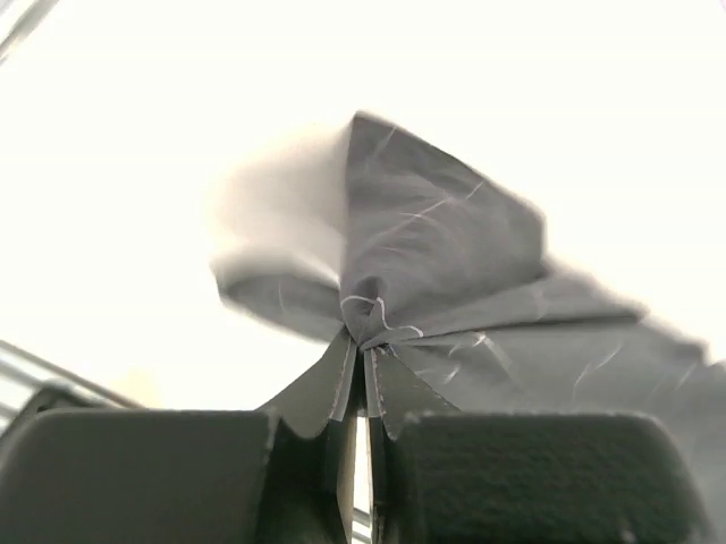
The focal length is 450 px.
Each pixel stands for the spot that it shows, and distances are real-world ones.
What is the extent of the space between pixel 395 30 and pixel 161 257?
245mm

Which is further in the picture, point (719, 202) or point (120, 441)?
point (719, 202)

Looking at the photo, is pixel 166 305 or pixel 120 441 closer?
pixel 120 441

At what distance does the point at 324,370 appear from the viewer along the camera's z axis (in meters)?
0.099

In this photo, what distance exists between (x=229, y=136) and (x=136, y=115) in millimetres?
66

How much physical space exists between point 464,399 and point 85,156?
332 mm

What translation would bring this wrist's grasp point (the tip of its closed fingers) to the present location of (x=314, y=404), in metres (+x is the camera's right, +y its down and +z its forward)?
(-0.006, 0.006, -0.069)

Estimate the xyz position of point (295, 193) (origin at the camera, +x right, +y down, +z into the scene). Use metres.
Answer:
(-0.049, -0.065, 0.342)

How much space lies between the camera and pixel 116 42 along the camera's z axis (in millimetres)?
299

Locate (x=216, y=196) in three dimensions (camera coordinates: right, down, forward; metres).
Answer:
(-0.108, -0.062, 0.335)

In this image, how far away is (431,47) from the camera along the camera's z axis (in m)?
0.323

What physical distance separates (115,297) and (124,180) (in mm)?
91

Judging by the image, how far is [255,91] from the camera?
1.028 feet

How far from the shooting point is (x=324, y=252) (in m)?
0.354

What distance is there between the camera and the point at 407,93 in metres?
0.329

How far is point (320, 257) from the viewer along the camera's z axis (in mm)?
355

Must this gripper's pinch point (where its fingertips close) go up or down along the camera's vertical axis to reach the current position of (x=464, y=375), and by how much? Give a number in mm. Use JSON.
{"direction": "down", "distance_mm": 58}

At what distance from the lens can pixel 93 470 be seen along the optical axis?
31mm

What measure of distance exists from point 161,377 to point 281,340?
0.105 m

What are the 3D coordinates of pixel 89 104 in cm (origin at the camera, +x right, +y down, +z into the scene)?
(-18.8, -12.1, 30.8)

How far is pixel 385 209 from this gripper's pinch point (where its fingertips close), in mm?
184

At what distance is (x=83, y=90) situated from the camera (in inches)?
12.00

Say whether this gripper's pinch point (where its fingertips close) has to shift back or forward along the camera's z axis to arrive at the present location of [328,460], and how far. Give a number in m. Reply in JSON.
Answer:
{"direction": "back", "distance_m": 0.103}

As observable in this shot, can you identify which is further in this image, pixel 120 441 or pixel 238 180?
pixel 238 180

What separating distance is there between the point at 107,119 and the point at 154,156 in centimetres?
3.9
